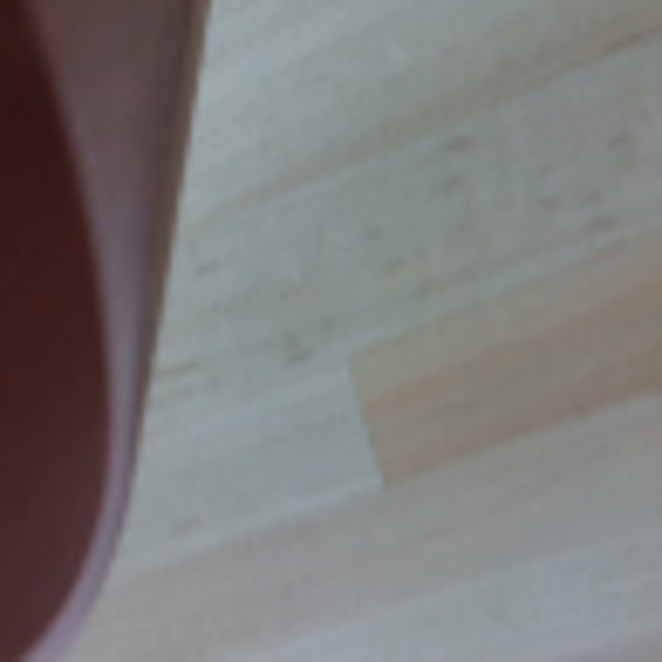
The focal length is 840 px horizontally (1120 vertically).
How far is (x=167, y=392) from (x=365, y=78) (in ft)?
0.257

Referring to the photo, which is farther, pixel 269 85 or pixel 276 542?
pixel 276 542

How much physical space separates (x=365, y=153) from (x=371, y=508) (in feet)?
0.267

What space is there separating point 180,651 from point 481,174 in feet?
0.475

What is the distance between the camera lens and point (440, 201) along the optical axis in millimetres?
182

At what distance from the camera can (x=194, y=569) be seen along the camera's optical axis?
0.238 meters

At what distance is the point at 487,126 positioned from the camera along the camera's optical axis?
0.174 m

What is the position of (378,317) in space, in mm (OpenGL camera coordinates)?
(11, 2, -197)

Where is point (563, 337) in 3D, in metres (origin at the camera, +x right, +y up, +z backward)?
(0.055, -0.001, -0.200)

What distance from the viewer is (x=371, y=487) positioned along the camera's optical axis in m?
0.223

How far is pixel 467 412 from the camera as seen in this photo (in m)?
0.211

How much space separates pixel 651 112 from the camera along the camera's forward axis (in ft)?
0.566

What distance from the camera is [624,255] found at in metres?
0.189

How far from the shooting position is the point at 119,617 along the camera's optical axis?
24.7cm

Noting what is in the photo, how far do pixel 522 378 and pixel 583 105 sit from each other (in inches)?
2.19

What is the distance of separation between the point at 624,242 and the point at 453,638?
11.0 centimetres

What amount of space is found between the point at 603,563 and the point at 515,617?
0.029 metres

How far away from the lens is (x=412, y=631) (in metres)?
0.251

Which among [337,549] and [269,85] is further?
[337,549]

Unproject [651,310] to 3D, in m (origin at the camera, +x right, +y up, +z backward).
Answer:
(0.075, 0.004, -0.196)
